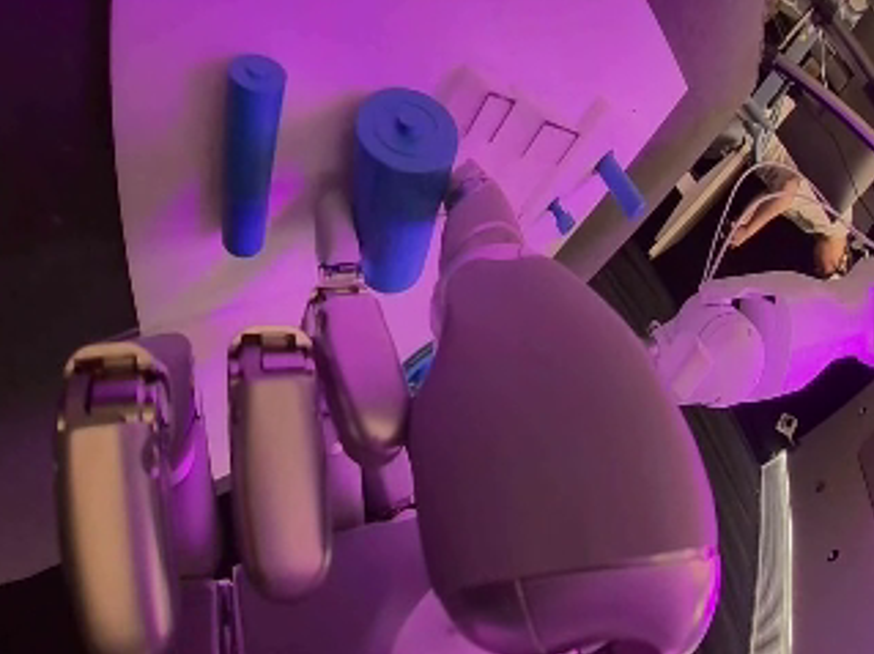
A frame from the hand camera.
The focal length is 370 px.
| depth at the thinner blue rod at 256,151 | 8.3 centimeters |
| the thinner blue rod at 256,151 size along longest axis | 4.8 centimeters |
